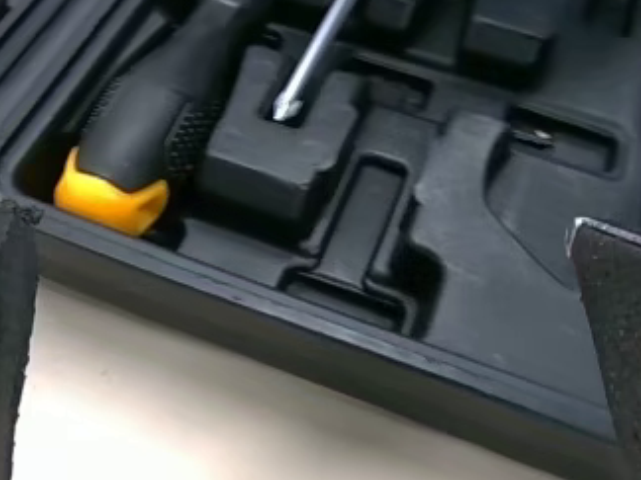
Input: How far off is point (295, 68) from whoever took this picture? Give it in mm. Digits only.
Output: 195
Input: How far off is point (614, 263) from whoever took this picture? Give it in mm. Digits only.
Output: 95
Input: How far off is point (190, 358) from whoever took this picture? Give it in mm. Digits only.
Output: 179
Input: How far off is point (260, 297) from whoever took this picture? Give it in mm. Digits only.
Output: 147
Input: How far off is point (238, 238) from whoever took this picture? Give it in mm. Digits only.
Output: 178
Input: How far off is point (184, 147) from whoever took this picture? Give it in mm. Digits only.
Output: 174
